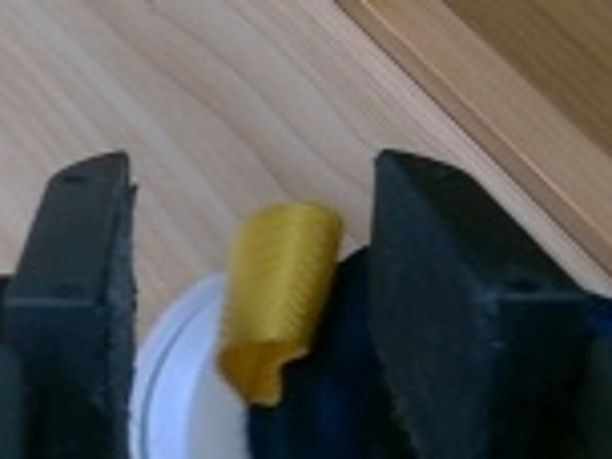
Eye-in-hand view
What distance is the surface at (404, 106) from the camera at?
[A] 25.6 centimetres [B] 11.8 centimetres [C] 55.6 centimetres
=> A
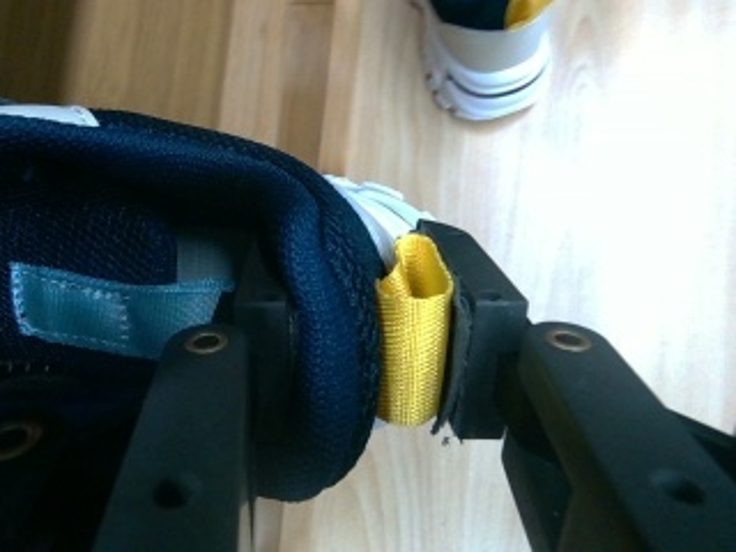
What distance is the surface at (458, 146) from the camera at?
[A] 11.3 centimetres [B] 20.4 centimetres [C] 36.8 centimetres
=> C
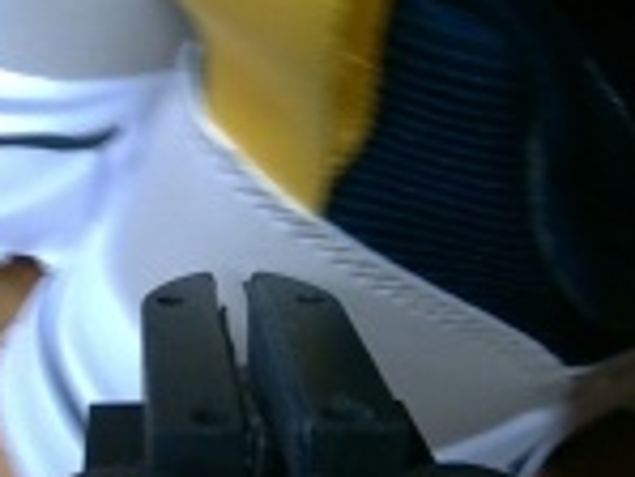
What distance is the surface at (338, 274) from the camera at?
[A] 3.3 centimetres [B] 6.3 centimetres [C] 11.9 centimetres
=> C
